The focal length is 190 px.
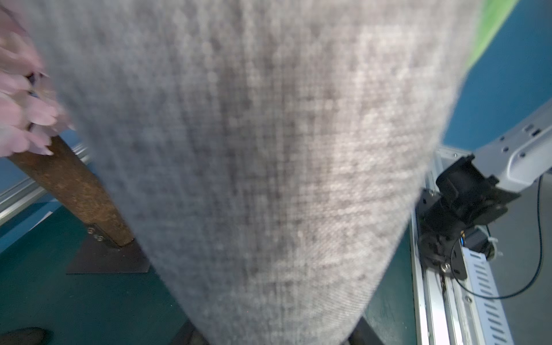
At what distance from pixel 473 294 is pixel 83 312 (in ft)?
2.050

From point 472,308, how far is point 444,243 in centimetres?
9.6

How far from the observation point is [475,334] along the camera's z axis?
0.956 feet

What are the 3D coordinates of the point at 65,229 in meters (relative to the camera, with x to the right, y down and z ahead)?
(-0.399, 0.082, 0.370)

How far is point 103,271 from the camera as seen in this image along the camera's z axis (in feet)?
1.066

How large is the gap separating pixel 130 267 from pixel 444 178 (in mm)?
555

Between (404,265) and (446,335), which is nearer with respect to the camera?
(446,335)

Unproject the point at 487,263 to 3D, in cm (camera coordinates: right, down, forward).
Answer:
(40.1, 13.8, 35.9)

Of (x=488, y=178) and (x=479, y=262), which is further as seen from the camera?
(x=479, y=262)

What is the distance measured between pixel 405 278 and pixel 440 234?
103 millimetres

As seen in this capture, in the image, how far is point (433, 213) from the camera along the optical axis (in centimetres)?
35.8

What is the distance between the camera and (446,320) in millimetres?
302

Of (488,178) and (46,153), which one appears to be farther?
(488,178)

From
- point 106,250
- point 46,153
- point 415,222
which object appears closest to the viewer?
point 46,153

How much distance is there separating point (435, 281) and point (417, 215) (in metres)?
0.120

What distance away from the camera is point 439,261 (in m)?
0.340

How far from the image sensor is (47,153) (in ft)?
0.673

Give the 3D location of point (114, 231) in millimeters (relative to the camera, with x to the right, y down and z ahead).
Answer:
(-265, 75, 323)

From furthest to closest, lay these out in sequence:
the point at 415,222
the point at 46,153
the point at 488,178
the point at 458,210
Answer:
the point at 415,222 > the point at 458,210 > the point at 488,178 > the point at 46,153

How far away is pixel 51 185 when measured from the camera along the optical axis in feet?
0.766

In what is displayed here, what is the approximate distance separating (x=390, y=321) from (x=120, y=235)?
46.3 centimetres

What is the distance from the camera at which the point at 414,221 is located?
40.0 centimetres

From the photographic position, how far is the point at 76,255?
340 mm
